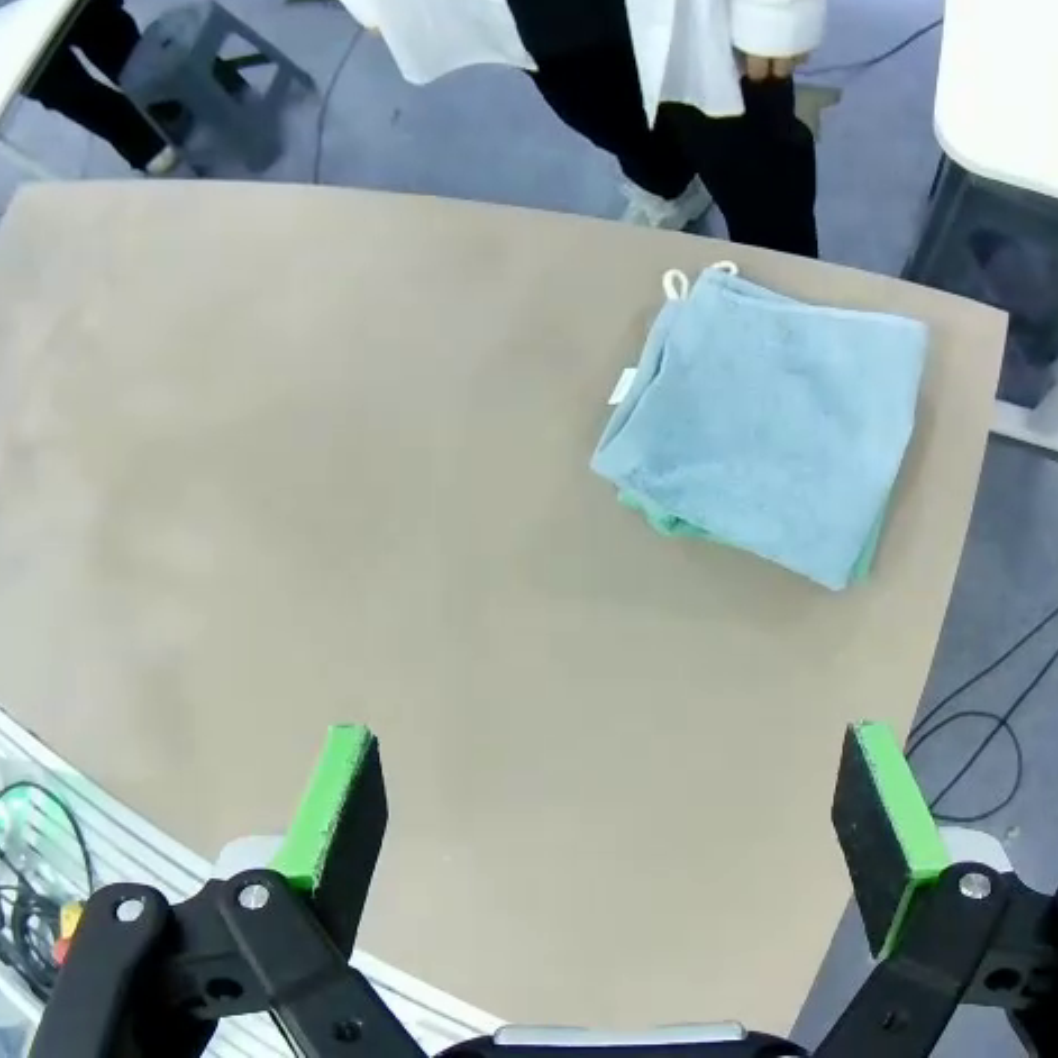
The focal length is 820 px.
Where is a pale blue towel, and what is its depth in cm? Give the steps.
Pixel: (762, 427)
Edges: (639, 366), (900, 464)
Span in pixels = sqrt((900 - 639)**2 + (464 - 366)**2) = 279 px
Actual span ~ 18.5 cm
Distance = focal length * actual span / span in pixels = 820 * 18.5 / 279 = 54.4 cm
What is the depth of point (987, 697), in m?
1.279
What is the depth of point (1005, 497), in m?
1.322
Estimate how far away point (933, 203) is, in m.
1.128
